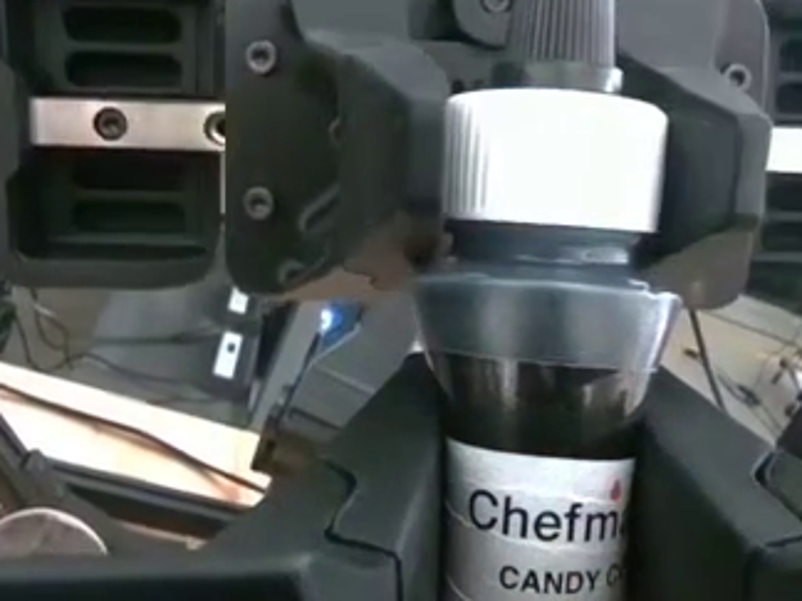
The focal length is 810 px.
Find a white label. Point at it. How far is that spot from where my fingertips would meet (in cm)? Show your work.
Where the fingertips would meet: at (537, 393), depth ≈ 10.9 cm
White label: at (538, 508), depth ≈ 7.9 cm
Ahead = object depth - fingertip depth = 7.9 - 10.9 = -3.0 cm
Right of the fingertips ≈ -0.3 cm
Down from the fingertips ≈ 0.6 cm
Straight-line distance = sqrt(ahead^2 + right^2 + down^2) = sqrt((-3.0)^2 + (-0.3)^2 + 0.6^2) = 3.1 cm
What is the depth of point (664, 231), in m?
0.094
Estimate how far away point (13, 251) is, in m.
0.146
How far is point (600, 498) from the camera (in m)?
0.081
